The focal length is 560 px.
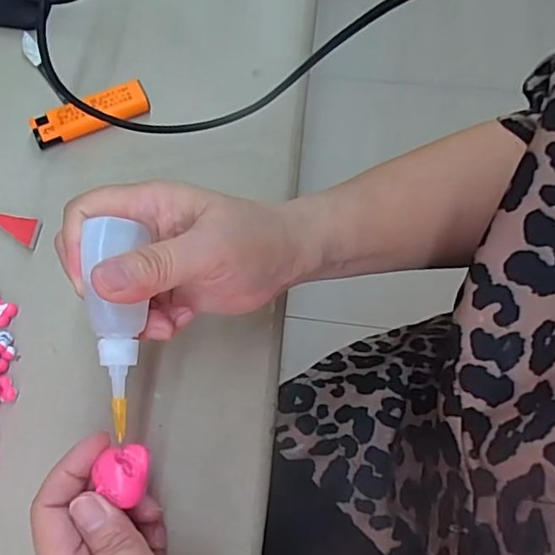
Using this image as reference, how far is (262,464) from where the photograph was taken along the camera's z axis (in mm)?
296

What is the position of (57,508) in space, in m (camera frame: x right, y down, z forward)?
(-0.091, 0.096, 0.220)

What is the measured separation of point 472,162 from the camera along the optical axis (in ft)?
1.087

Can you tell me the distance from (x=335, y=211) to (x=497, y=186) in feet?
0.302

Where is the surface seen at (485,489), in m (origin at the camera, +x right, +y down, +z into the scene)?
(0.080, 0.085, 0.245)

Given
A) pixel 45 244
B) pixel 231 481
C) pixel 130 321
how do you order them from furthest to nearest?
pixel 45 244
pixel 231 481
pixel 130 321

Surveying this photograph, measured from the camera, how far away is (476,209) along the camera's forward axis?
0.326m

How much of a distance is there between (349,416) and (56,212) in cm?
24.5

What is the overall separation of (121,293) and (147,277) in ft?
0.041

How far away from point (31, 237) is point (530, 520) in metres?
0.286

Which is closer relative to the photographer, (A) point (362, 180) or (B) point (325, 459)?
(A) point (362, 180)

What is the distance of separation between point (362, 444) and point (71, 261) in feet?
0.819

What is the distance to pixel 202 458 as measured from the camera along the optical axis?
290 mm

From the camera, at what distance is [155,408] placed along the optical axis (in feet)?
0.973

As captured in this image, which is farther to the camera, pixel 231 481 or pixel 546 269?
pixel 231 481

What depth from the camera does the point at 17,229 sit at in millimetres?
325

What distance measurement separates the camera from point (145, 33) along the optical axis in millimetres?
407

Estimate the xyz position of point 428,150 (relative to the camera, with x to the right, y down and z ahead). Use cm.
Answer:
(8.4, -7.5, 34.6)

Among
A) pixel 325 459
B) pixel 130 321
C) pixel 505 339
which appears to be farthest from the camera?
pixel 325 459

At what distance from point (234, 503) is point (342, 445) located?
0.127 meters

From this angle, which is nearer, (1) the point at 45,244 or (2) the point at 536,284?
(2) the point at 536,284

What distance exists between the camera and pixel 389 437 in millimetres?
401

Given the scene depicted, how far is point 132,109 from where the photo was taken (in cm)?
36.6
